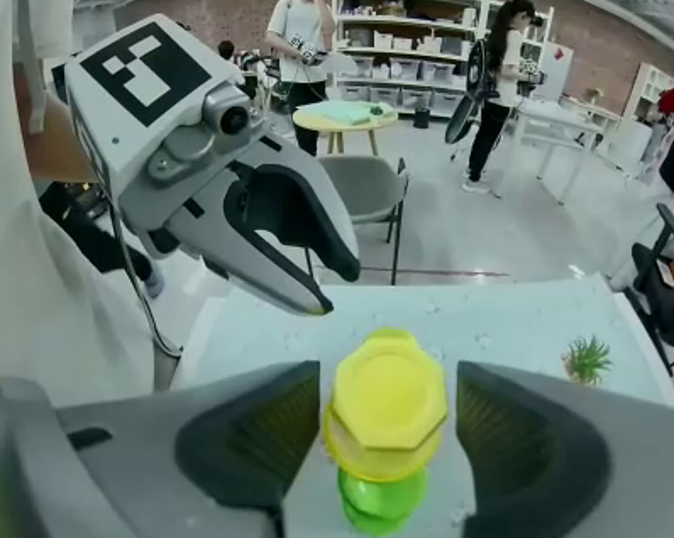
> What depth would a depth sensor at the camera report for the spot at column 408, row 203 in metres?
1.90m or so.
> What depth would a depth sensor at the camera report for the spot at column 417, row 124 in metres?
3.11m or so.
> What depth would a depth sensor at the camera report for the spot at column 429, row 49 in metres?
2.55m or so.
